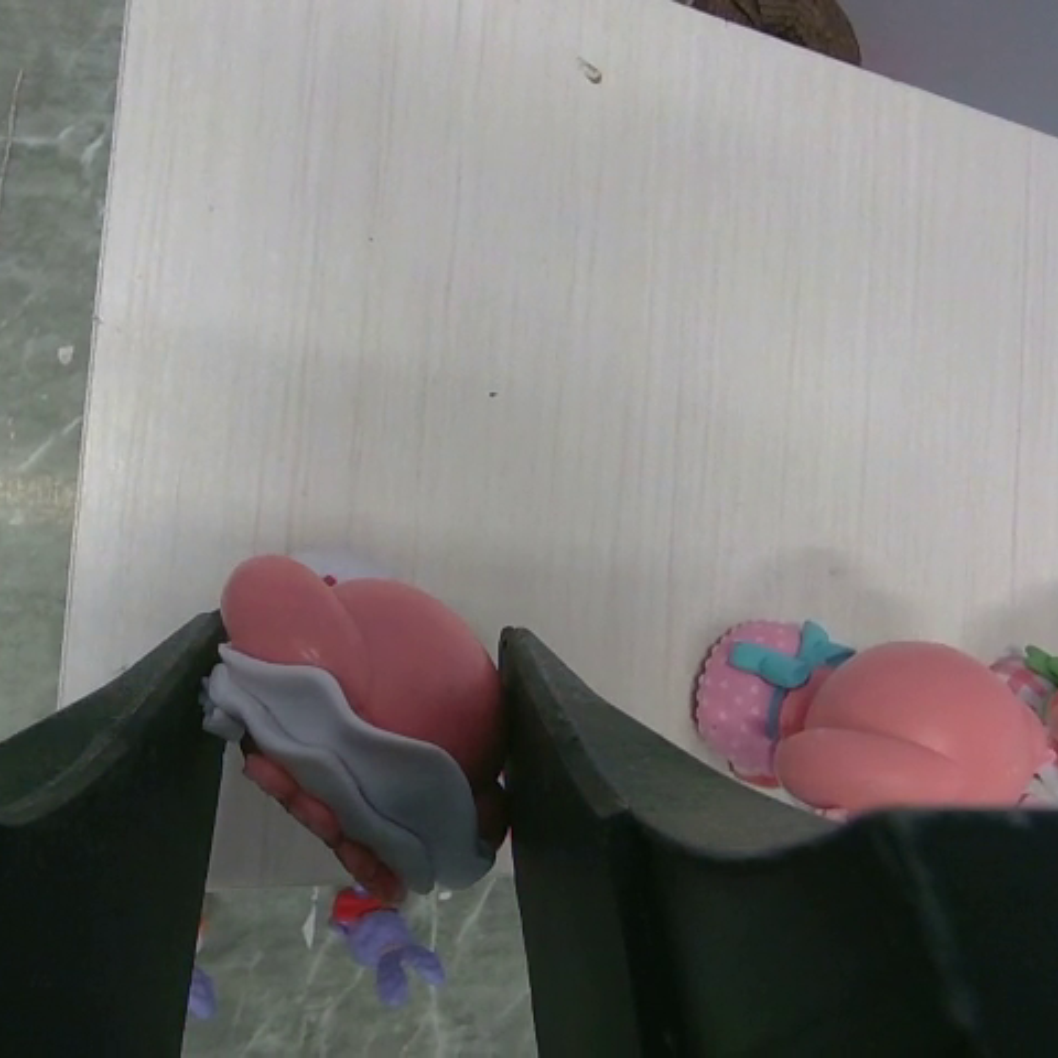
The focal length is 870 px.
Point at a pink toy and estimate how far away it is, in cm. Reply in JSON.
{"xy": [909, 726], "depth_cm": 15.1}
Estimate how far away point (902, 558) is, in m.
0.218
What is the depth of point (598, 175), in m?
0.191
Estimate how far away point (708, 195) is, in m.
0.200
